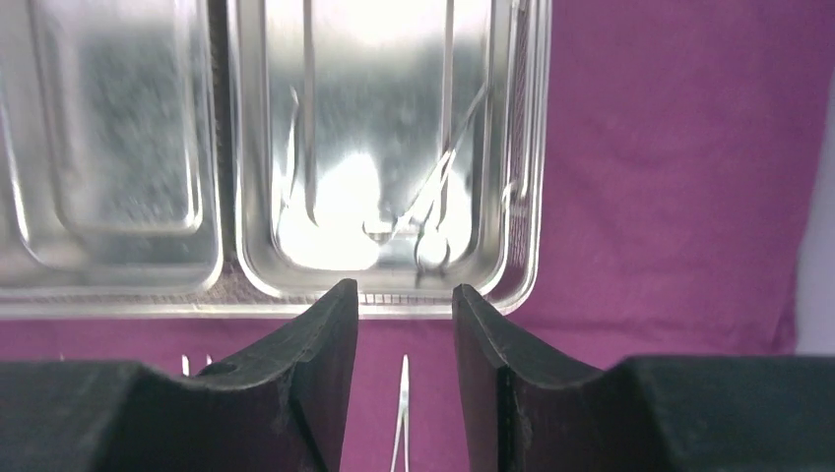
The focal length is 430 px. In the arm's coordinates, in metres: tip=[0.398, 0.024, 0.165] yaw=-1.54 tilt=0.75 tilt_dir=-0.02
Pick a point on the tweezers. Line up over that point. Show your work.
Tweezers: pixel (404, 369)
Going straight down, the gripper lands at: (398, 241)
Gap right in the image ≈ 0.004 m
Gap up in the image ≈ -0.097 m
Image right, in the arm's axes = (cos(yaw), sin(yaw)) = (cos(-1.54), sin(-1.54)) = (0.031, -1.000)
Image up, in the arm's axes = (-sin(yaw), cos(yaw)) = (1.000, 0.031)
Move = gap right * image right + gap up * image up = 0.004 * (0.031, -1.000) + (-0.097) * (1.000, 0.031) = (-0.097, -0.007) m
Target = tip + move = (0.398, 0.024) + (-0.097, -0.007) = (0.301, 0.017) m
Length of the move = sqrt((-0.097)^2 + (-0.007)^2) = 0.097 m
Lined up before the move (within 0.02 m)? 0.097 >= 0.02, so no
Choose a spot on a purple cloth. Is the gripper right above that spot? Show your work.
Purple cloth: pixel (691, 79)
Going straight down, the gripper lands at: (398, 241)
Gap right in the image ≈ 0.203 m
Gap up in the image ≈ 0.111 m
Image right, in the arm's axes = (cos(yaw), sin(yaw)) = (cos(-1.54), sin(-1.54)) = (0.031, -1.000)
Image up, in the arm's axes = (-sin(yaw), cos(yaw)) = (1.000, 0.031)
Move = gap right * image right + gap up * image up = 0.203 * (0.031, -1.000) + 0.111 * (1.000, 0.031) = (0.117, -0.200) m
Target = tip + move = (0.398, 0.024) + (0.117, -0.200) = (0.515, -0.176) m
Length of the move = sqrt(0.117^2 + (-0.200)^2) = 0.232 m
Lined up (within 0.02 m)? 0.232 >= 0.02, so no
